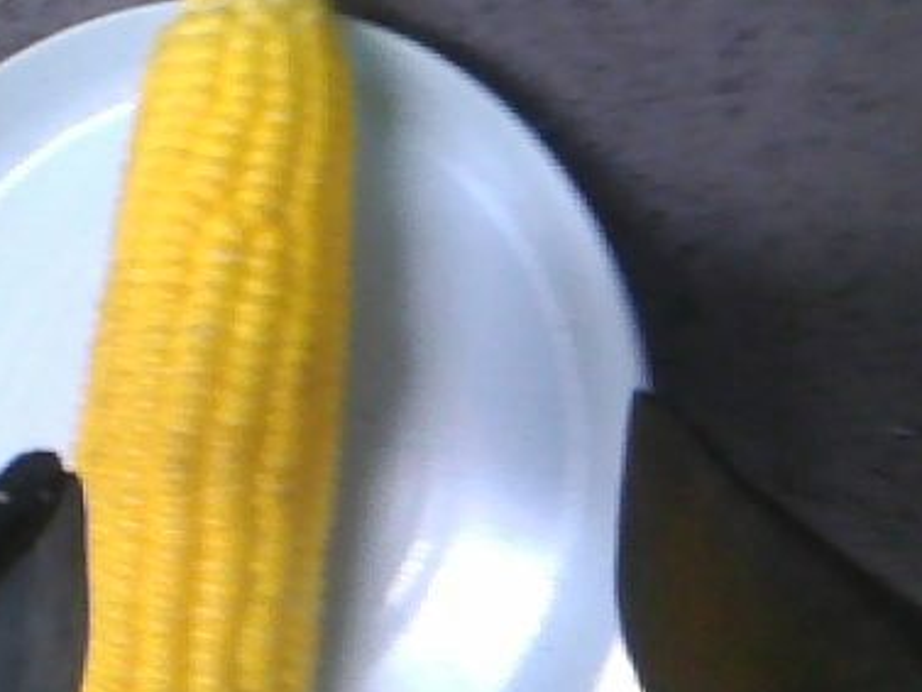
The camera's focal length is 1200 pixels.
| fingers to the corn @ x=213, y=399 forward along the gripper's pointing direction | 8 centimetres |
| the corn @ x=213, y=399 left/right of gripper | left |
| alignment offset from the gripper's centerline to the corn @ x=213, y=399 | 2 centimetres to the left; 3 centimetres down |
